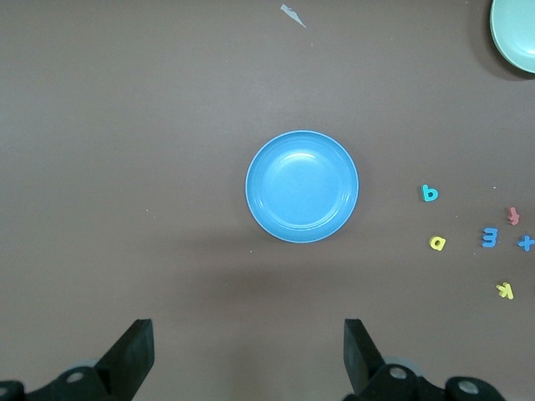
The z-distance from the camera to the blue plate located at (302, 181) is 58.0 centimetres.
From the image, the width of the blue plate located at (302, 181) is estimated at 19.6 centimetres.
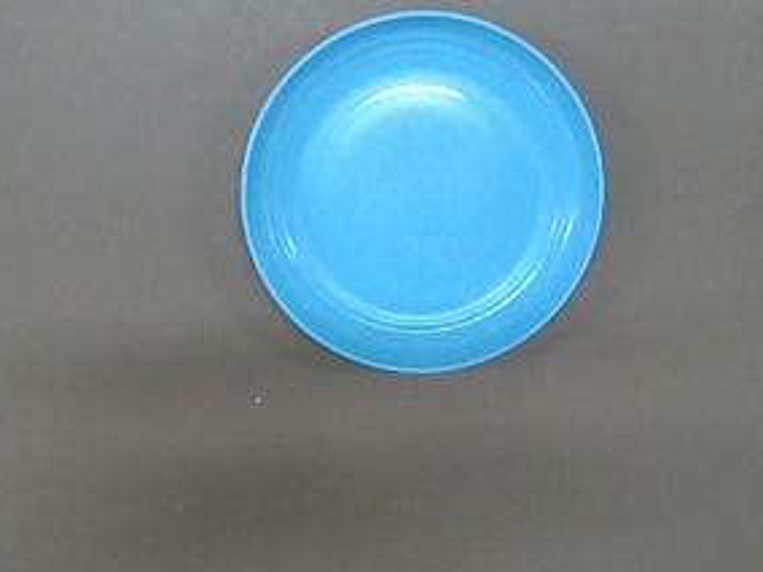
The z-distance from the camera to the blue plate located at (423, 181) is 58.1 centimetres.
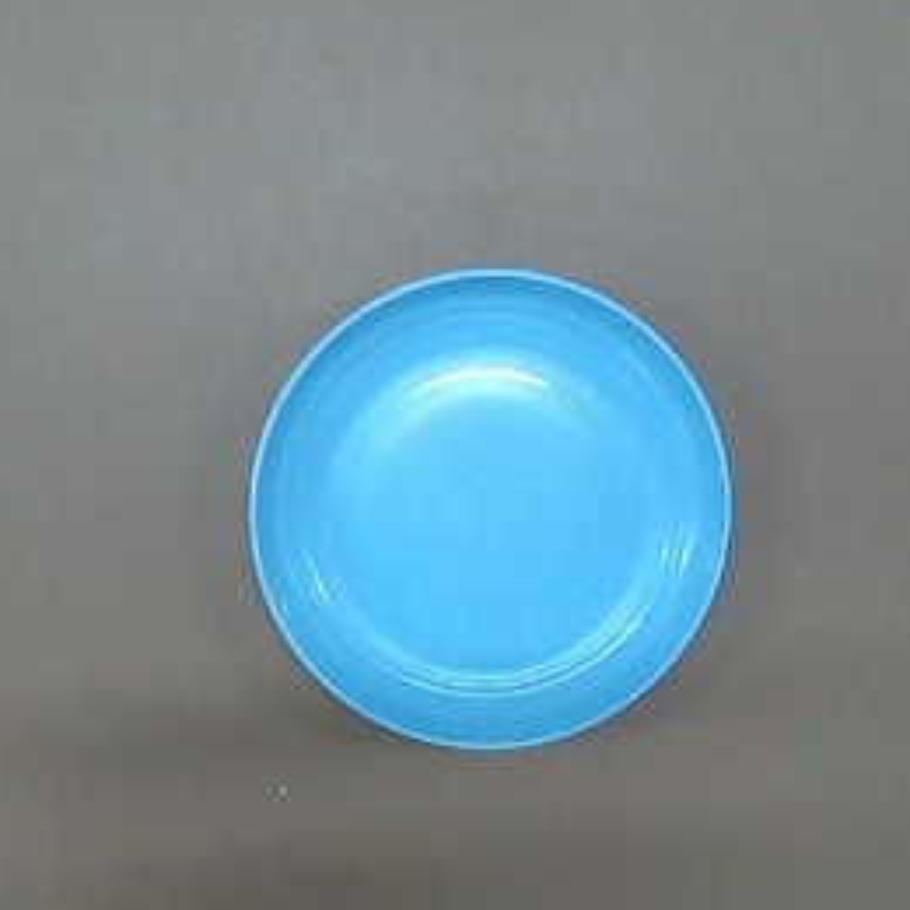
The z-distance from the camera to the blue plate located at (488, 481) is 56.9 centimetres.
